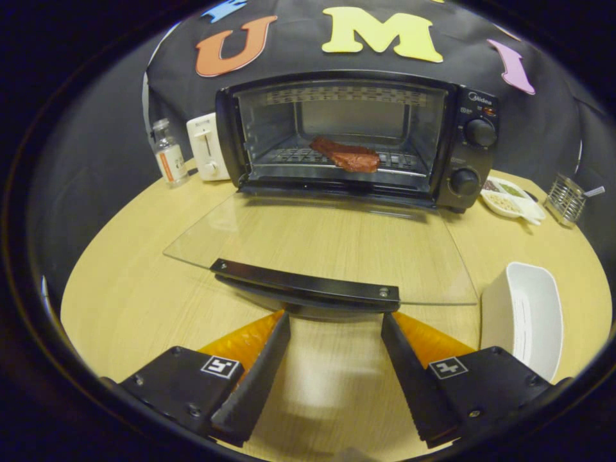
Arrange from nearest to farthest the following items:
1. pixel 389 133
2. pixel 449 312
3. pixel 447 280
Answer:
pixel 449 312, pixel 447 280, pixel 389 133

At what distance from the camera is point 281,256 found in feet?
0.672

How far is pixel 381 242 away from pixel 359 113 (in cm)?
33.6

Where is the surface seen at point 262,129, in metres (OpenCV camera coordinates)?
(-0.079, -0.184, 0.286)

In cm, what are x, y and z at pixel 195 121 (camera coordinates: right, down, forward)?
(-22.5, -23.4, 29.1)

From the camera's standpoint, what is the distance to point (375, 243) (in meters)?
0.209

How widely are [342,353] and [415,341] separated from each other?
5.7 cm

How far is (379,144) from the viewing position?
366mm

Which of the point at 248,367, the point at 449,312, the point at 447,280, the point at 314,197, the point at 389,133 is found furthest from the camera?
the point at 389,133

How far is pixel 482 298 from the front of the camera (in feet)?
0.413

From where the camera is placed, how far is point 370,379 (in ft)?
0.321

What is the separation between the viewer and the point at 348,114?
369mm

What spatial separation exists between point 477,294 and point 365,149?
0.247m

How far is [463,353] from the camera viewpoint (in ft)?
0.198

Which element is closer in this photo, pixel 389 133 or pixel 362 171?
pixel 362 171

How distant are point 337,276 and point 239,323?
0.099 meters

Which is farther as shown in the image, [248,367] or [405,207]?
[405,207]

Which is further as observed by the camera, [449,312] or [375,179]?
[375,179]

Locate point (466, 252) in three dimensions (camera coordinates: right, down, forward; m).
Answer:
(0.176, 0.028, 0.181)

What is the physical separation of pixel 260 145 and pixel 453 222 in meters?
0.313

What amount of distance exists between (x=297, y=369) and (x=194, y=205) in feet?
1.079

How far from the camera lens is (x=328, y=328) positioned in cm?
13.8

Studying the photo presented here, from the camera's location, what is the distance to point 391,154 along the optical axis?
0.988 ft
